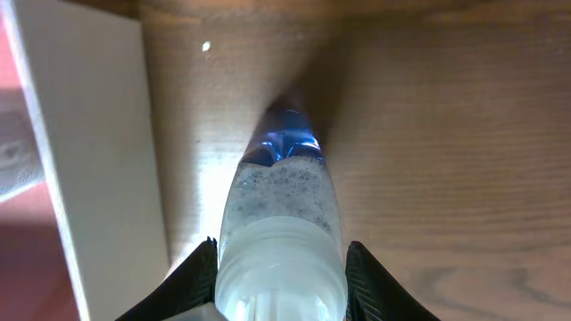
Seen from the camera, of the spot at (160, 61) and the spot at (26, 14) the further one is the spot at (160, 61).
Of the spot at (111, 71) and the spot at (557, 110), the more distant from the viewpoint is the spot at (557, 110).
Of the spot at (308, 287) and the spot at (552, 286), the more distant from the viewpoint is the spot at (552, 286).
Relative to the camera, the spot at (304, 202) sits at a depth of 97 mm.
